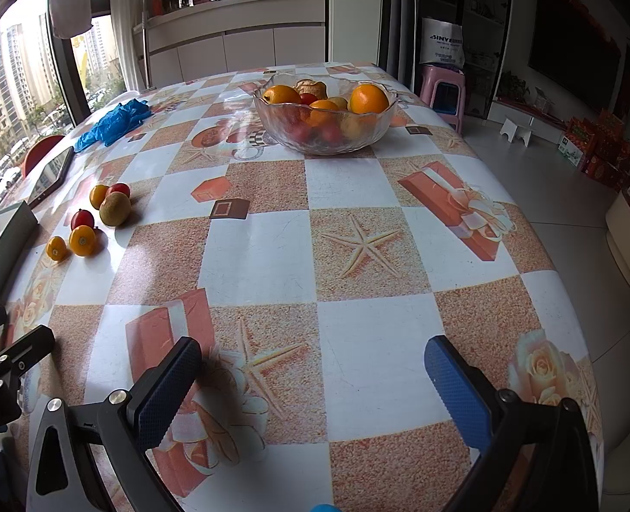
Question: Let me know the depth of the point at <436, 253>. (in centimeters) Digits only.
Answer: 14.5

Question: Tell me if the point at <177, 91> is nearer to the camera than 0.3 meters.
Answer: no

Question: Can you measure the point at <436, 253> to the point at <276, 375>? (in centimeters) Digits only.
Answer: 11.0

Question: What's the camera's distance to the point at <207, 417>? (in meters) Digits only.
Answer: 0.091

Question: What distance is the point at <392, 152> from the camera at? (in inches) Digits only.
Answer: 8.5

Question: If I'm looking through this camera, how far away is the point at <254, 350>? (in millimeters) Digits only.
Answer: 112

